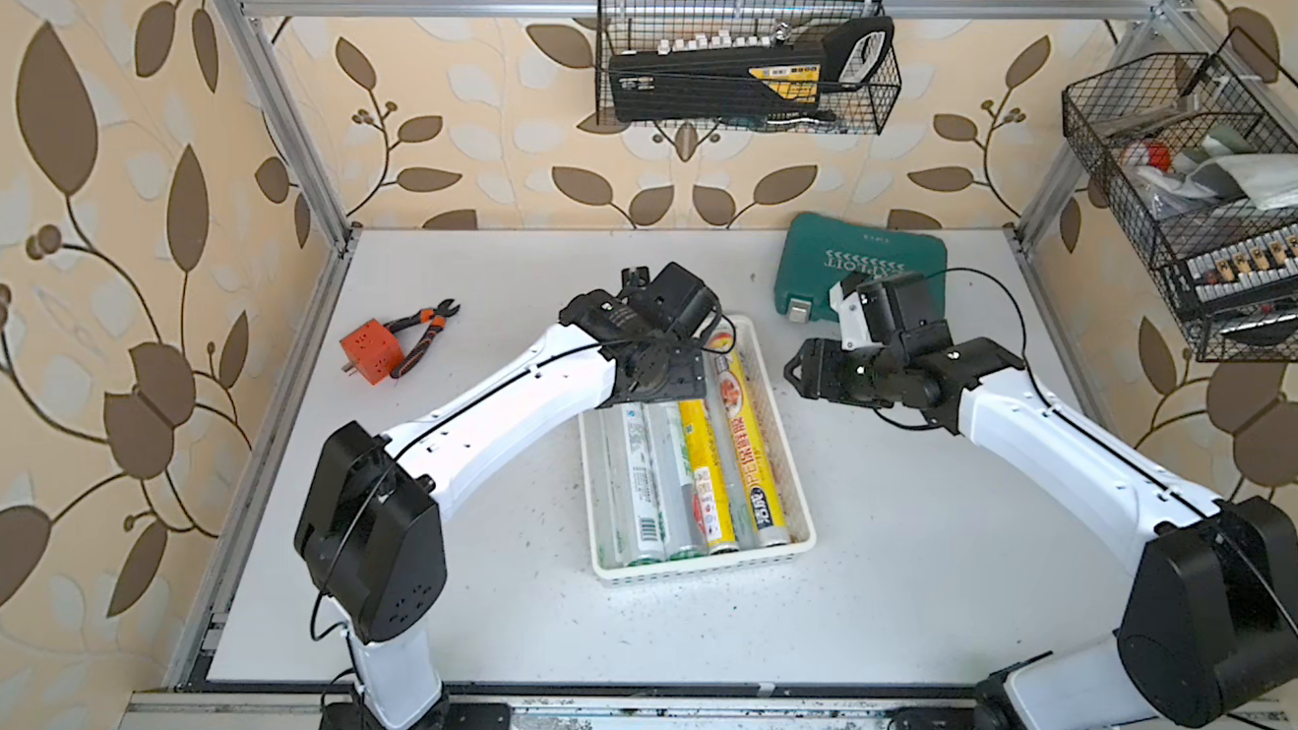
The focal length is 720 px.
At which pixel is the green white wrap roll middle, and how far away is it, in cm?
(608, 478), 89.1 cm
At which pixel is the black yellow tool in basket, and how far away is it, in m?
(789, 72), 0.823 m
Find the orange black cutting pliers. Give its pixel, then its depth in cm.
(435, 319), 110.1 cm
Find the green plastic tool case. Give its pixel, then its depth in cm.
(815, 254), 115.5 cm
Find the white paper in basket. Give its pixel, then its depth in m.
(1270, 182), 0.645 m
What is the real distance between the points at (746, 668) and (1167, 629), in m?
0.47
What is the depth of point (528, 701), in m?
0.78
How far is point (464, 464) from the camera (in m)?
0.48
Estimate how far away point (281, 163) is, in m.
1.11
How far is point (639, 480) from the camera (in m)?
0.85
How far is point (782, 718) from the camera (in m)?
0.78
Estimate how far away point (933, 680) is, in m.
0.80
